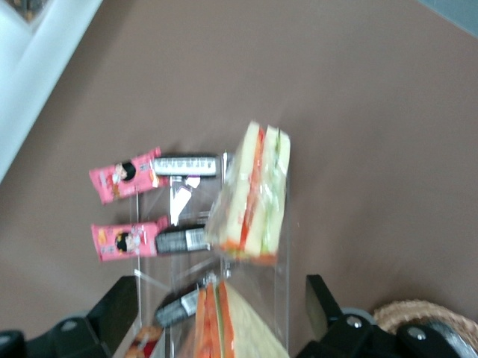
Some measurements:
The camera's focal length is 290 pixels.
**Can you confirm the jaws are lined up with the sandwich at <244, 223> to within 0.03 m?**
Yes

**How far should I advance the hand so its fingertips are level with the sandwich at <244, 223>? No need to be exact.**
Roughly 0.08 m

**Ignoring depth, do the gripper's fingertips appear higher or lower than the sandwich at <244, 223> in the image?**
Lower

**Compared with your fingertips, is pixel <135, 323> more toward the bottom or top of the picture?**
Bottom

